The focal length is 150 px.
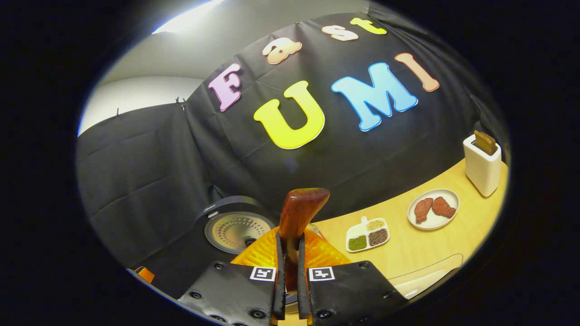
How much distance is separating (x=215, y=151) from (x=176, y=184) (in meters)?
0.41

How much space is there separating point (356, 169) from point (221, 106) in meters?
0.93

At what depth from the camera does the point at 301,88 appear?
649mm

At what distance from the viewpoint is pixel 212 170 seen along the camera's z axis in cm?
92.1

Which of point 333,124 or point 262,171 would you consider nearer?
point 333,124

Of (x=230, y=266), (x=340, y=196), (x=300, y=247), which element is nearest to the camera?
(x=230, y=266)

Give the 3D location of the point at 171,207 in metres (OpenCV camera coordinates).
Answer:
(-0.779, 0.307, 0.675)

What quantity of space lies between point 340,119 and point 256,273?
71.2cm

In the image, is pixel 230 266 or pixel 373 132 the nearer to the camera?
pixel 230 266

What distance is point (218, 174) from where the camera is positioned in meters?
0.92

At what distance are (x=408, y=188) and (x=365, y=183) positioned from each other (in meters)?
0.25

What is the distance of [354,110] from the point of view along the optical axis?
1.984ft

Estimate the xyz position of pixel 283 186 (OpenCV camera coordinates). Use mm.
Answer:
(-40, 131, 810)

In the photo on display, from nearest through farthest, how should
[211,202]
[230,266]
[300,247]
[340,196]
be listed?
[230,266], [300,247], [340,196], [211,202]

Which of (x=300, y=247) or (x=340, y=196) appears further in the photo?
(x=340, y=196)

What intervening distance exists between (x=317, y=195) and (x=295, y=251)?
6.5 cm

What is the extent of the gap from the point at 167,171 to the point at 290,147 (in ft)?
3.01

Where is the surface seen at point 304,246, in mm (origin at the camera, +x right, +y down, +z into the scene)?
(10, 72, 98)

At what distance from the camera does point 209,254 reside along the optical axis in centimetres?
63.6

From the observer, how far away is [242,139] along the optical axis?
0.82 metres

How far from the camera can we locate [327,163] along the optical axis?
0.71 meters

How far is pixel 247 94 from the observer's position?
75.8 centimetres

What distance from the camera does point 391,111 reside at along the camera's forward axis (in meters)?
0.53
